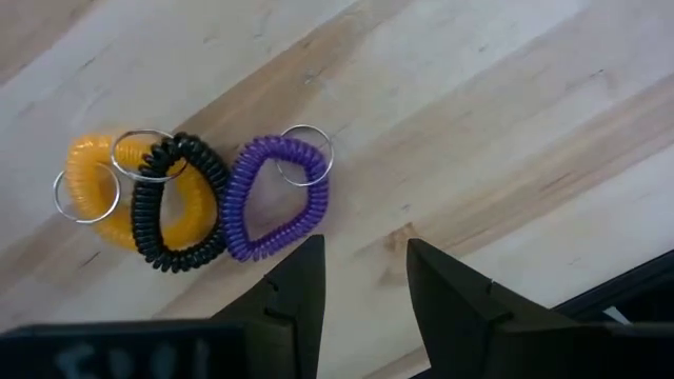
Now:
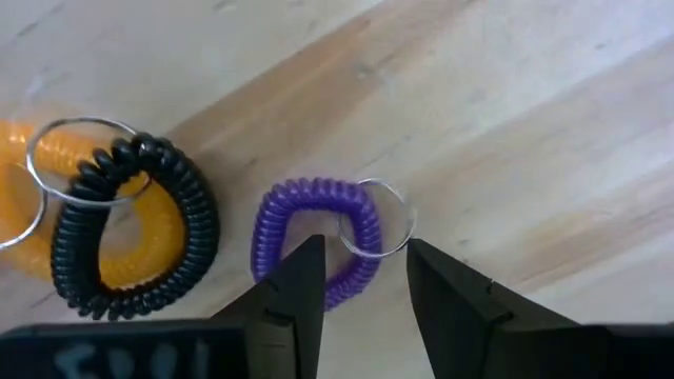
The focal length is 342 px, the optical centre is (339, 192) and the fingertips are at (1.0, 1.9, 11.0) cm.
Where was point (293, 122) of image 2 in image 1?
[262, 117]
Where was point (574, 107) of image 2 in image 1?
[471, 96]
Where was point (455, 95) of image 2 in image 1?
[377, 91]
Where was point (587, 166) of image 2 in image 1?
[493, 142]
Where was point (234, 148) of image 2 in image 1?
[226, 137]
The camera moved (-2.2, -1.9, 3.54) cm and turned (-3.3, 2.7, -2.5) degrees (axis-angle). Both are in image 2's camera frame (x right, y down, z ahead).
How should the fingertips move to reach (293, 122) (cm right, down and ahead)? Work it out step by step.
In image 1: (262, 117)
Lens distortion: small
Corrected for the turn = (262, 117) rotated by (3.3, -2.7, 2.5) degrees = (247, 91)
Parallax in x = 247 - 293 = -46 px
Pixels from centre = 247 - 339 = -92 px
Depth = (focal length * move right - pixels from centre * move ahead) / parallax = (342 * (-2.2) - (-92) * 3.54) / (-46) = (-752.4 - (-325.68)) / (-46) = -426.72 / (-46) = 9.3 cm
Right of the camera = (x - centre x) * depth / focal length = (293 - 339) * 9.3 / 342 = -1.3 cm
Down from the camera = (y - centre y) * depth / focal length = (122 - 192) * 9.3 / 342 = -1.9 cm
Offset = (right, down, depth) - fingertips = (-1.3, -1.9, 9.3) - (1.0, 1.9, 11.0) = (-2.3, -3.8, -1.7) cm
Would closing now pinch that exact spot? no
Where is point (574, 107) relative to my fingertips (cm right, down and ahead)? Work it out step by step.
In image 1: (471, 96)
Lens distortion: small
Corrected for the turn = (471, 96) rotated by (3.3, -2.7, 2.5) degrees = (459, 82)
Parallax in x = 459 - 574 = -115 px
Pixels from centre = 459 - 339 = 120 px
Depth = (focal length * move right - pixels from centre * move ahead) / parallax = (342 * (-2.2) - 120 * 3.54) / (-115) = (-752.4 - 424.8) / (-115) = -1177.2 / (-115) = 10.2 cm
Right of the camera = (x - centre x) * depth / focal length = (574 - 339) * 10.2 / 342 = 7.0 cm
Down from the camera = (y - centre y) * depth / focal length = (107 - 192) * 10.2 / 342 = -2.5 cm
Offset = (right, down, depth) - fingertips = (7.0, -2.5, 10.2) - (1.0, 1.9, 11.0) = (6.0, -4.4, -0.8) cm
Would closing now pinch that exact spot? no
